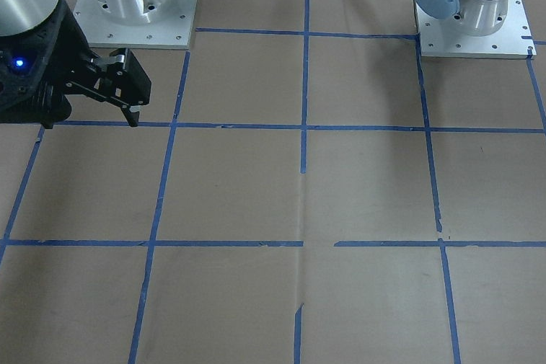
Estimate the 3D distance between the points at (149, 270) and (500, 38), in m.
0.84
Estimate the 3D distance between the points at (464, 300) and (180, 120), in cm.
61.4
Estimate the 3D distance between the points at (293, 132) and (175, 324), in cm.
39.5
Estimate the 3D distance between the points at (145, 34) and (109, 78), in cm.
62.0
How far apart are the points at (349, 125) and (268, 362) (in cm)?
45.7
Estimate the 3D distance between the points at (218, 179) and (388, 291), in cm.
35.9
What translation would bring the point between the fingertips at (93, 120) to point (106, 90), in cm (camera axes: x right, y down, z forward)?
4.3, -2.4, -6.1
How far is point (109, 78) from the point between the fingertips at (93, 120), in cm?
9.3
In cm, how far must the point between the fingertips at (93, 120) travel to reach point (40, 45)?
17.4
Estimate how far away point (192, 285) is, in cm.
80.9
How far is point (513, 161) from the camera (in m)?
0.95
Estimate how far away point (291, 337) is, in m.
0.77
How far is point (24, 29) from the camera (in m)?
0.40
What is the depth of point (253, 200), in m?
0.89
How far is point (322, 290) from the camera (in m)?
0.82
